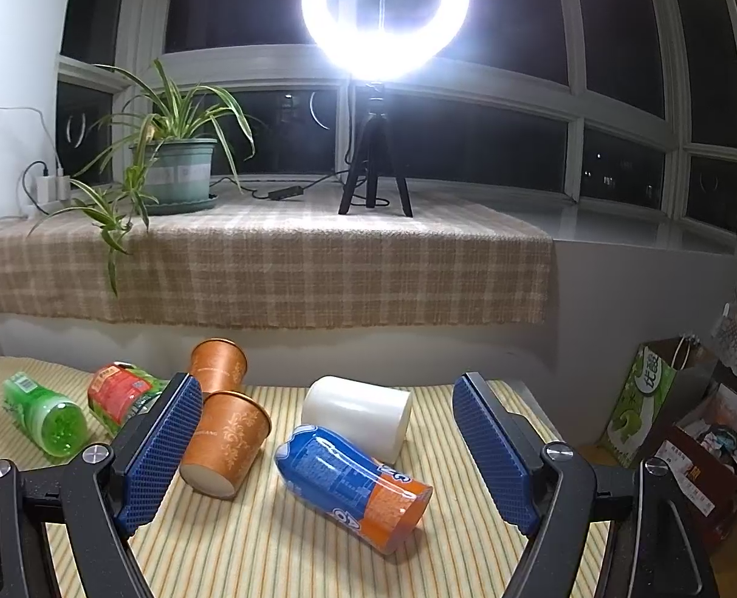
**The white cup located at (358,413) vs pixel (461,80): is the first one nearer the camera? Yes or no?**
Yes

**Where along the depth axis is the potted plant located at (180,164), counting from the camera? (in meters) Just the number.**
0.483

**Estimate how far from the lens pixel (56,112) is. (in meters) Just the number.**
0.557

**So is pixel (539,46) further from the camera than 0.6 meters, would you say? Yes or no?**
Yes

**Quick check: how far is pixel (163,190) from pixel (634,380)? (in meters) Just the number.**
0.903

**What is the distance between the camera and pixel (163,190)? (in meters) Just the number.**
0.486

